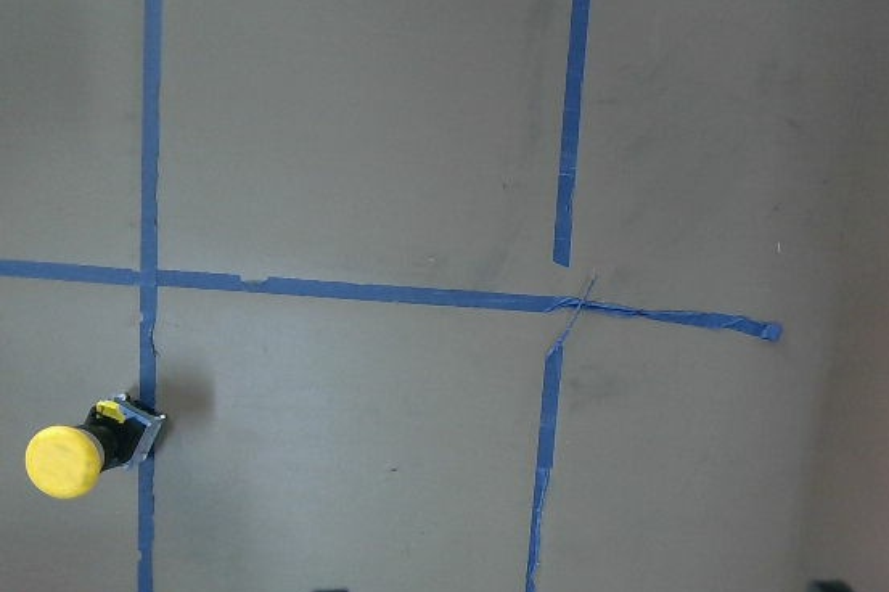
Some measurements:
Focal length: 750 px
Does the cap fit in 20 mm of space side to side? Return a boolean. false
